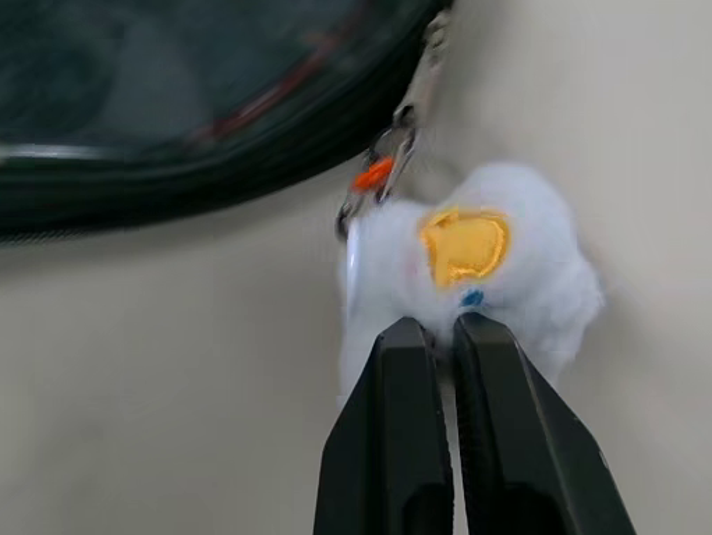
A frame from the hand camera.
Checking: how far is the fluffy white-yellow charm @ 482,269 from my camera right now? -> It's about 95 mm away.
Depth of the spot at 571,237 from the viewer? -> Its depth is about 106 mm.
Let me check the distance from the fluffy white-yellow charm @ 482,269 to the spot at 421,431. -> I'd say 39 mm.
